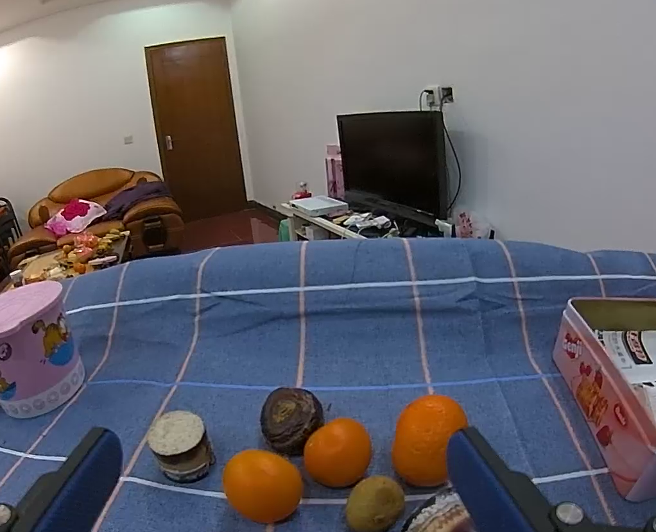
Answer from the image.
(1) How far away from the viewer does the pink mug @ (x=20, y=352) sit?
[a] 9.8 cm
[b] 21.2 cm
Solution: [b] 21.2 cm
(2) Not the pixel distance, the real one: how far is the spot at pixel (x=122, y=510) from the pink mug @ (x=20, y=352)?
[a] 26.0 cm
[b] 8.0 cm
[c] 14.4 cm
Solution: [c] 14.4 cm
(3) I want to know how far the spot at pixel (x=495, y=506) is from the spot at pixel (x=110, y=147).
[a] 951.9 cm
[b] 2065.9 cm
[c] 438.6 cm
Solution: [c] 438.6 cm
